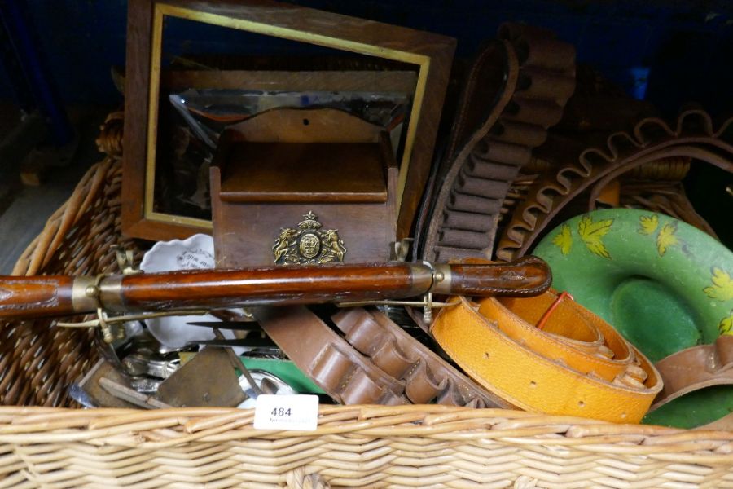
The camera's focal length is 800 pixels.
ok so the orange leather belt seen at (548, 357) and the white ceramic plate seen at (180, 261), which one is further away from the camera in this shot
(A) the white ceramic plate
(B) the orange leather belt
(A) the white ceramic plate
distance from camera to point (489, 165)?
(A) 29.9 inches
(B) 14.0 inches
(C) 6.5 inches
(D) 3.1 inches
(A) 29.9 inches
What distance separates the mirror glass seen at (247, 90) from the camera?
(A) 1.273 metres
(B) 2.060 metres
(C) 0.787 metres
(C) 0.787 metres
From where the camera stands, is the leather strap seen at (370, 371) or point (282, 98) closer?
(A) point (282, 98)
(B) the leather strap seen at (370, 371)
(B) the leather strap seen at (370, 371)
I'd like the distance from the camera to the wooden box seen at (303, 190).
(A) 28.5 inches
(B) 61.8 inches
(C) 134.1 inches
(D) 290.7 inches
(A) 28.5 inches
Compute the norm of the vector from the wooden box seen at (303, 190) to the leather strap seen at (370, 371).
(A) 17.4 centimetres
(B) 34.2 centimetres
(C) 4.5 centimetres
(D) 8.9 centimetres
(A) 17.4 centimetres
